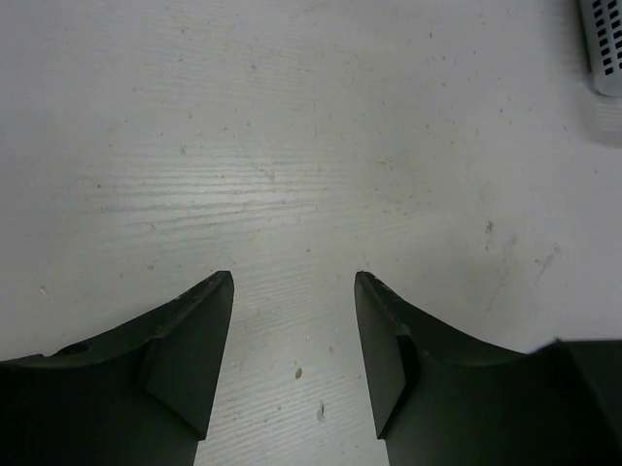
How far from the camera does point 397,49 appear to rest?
0.905ft

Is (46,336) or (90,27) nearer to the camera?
(46,336)

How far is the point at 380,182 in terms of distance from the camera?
0.255 meters

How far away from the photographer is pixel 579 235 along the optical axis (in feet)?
1.233

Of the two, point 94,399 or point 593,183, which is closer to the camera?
point 94,399

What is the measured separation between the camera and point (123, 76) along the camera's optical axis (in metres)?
0.183

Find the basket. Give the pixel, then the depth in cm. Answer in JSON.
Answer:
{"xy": [604, 44], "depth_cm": 40.3}

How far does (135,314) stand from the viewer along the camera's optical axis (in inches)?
6.90

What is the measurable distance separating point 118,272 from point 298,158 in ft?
0.382

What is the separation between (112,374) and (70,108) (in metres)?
0.156

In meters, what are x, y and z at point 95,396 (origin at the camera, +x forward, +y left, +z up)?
(0.056, 0.031, -0.024)

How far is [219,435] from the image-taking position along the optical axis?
0.617 ft

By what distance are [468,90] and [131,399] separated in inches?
13.12

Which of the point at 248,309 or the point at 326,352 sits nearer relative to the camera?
the point at 248,309

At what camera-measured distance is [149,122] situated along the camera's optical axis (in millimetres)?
187

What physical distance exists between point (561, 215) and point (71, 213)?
40.2cm

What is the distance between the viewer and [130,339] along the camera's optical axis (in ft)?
0.269

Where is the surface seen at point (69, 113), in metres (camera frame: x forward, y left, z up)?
(0.170, 0.106, 0.057)
